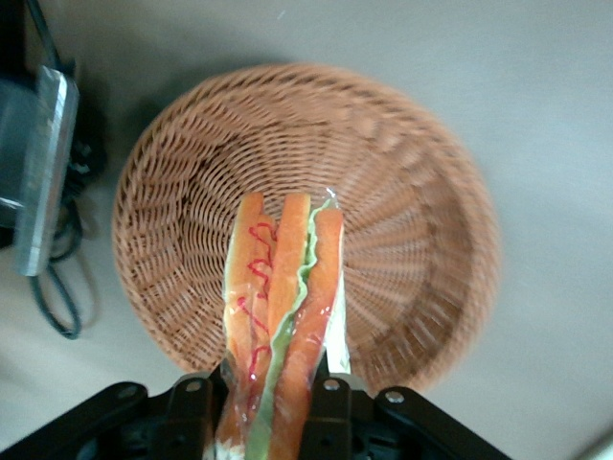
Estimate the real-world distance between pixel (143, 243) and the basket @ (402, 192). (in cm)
22
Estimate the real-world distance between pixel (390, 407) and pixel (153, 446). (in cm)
6
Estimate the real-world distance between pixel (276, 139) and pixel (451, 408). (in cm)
32
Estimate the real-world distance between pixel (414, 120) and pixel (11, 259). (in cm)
42
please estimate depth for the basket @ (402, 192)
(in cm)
29
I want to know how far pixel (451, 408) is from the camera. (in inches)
15
